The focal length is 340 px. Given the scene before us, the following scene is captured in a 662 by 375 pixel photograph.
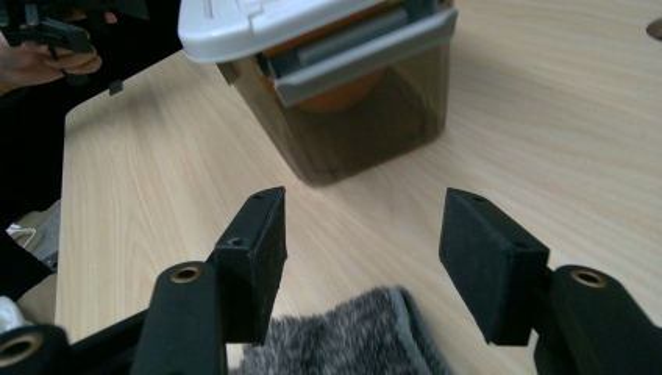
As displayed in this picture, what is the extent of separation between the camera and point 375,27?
16.6 cm

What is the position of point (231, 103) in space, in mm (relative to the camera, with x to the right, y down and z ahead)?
(-115, -99, 395)

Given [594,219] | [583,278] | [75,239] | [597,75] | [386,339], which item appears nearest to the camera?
[583,278]

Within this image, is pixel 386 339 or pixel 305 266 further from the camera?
pixel 305 266

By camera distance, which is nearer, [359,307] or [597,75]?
[359,307]

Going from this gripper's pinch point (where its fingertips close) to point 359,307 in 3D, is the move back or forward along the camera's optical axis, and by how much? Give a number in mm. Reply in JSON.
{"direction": "forward", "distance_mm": 60}

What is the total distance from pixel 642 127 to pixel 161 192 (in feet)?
1.234

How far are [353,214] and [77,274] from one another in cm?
23.4

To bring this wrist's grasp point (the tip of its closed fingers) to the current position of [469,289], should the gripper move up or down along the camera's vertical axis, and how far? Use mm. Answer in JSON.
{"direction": "down", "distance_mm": 17}

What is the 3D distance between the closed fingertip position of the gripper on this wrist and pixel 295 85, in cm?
7.9

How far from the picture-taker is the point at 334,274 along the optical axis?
21.0 cm

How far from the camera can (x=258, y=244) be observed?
0.238 ft

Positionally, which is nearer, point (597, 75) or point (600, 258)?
point (600, 258)

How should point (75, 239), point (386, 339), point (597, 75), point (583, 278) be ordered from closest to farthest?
point (583, 278)
point (386, 339)
point (597, 75)
point (75, 239)

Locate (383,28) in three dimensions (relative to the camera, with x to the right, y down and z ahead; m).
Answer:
(0.026, -0.079, 0.167)

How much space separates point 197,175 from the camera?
12.60 inches

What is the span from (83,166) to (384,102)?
0.374m

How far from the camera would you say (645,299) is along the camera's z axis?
15.5 centimetres

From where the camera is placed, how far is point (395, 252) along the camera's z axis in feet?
0.682

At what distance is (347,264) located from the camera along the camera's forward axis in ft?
0.694

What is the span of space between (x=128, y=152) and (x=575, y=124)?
431 millimetres

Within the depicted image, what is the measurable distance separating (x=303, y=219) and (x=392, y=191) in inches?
2.63

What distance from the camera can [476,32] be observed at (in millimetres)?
348

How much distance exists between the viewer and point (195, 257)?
0.824ft

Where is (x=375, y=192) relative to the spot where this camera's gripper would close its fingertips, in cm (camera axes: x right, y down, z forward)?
(2.3, -0.5, 13.1)

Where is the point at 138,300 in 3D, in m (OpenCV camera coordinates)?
(-0.137, 0.080, 0.240)

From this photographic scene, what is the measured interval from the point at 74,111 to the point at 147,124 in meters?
0.205
